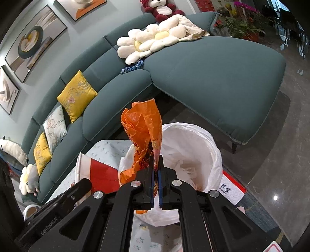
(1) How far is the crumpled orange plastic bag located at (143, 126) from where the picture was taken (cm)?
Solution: I'd say 12.5 cm.
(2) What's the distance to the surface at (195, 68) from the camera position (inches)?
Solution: Somewhere near 21.1 in.
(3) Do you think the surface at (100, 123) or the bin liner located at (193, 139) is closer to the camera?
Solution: That's the bin liner located at (193, 139).
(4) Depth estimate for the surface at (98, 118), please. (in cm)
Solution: It's 82.5 cm away.
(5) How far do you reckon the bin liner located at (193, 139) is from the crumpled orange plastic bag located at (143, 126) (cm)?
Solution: Roughly 21.9 cm.
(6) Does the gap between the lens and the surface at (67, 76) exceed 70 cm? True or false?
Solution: true
